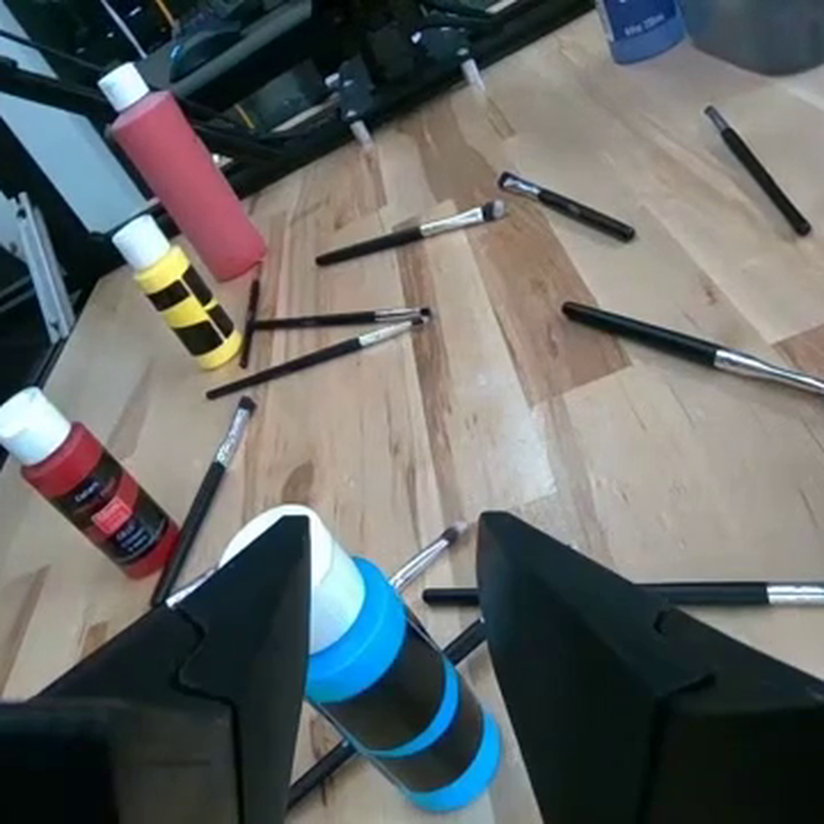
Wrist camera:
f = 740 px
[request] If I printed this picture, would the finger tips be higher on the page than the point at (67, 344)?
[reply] no
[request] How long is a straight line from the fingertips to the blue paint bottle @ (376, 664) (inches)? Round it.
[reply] 3
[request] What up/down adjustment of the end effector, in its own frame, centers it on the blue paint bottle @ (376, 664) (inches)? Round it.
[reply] down 2
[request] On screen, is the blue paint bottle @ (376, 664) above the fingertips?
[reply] no
